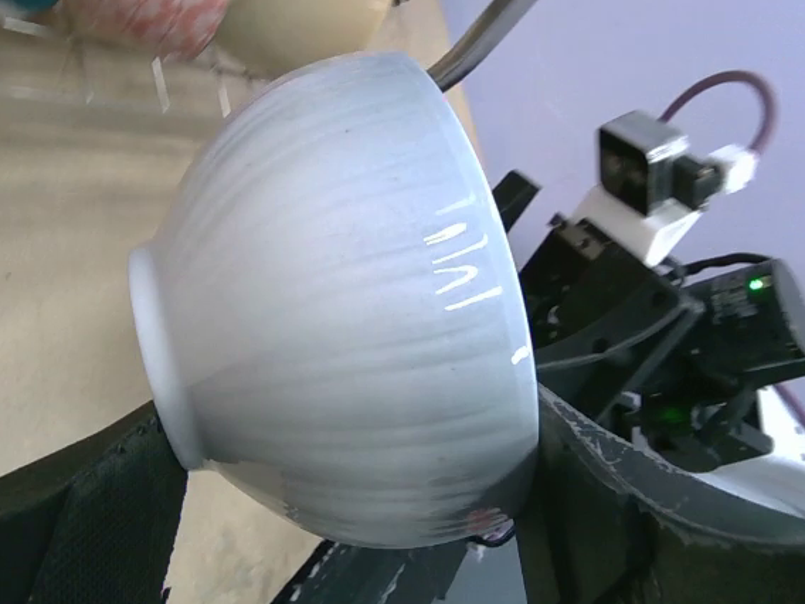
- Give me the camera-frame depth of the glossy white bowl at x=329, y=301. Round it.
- 0.10 meters, roughly.
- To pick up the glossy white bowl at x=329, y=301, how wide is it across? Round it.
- 0.07 meters or so.
